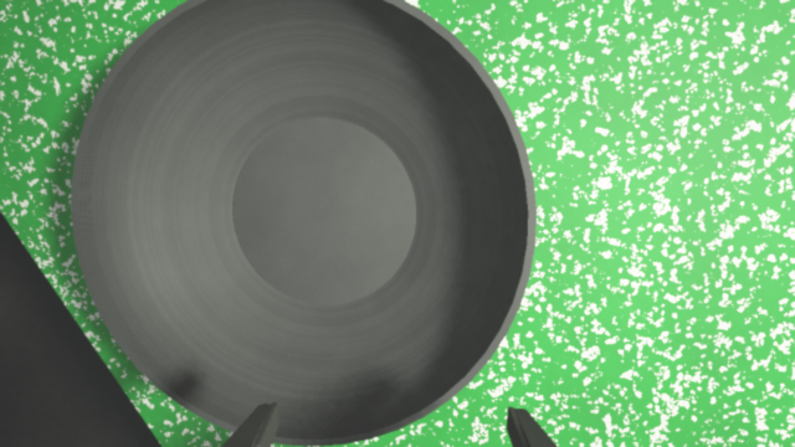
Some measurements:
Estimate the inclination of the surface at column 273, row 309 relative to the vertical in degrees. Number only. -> 63
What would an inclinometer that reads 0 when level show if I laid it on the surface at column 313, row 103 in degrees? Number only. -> 27
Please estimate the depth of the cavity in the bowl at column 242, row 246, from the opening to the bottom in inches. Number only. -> 1.9
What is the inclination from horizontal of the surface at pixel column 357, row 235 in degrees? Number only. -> 0
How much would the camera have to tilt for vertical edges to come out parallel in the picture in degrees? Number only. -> 81
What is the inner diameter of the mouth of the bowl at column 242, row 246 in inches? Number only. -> 7.5
